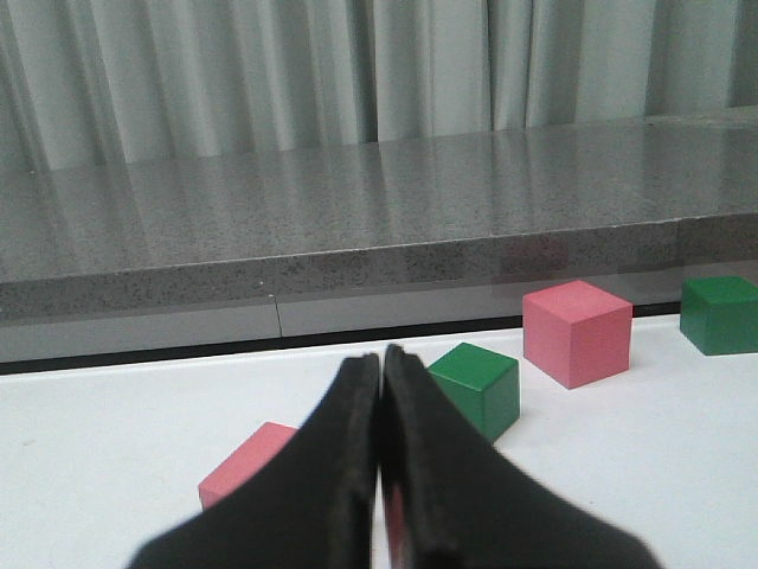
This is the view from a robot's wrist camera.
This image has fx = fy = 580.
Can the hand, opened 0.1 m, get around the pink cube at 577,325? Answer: Yep.
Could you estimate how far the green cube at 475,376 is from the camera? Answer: 0.400 m.
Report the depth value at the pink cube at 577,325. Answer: 0.443 m.
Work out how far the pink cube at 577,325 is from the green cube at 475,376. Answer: 0.099 m.
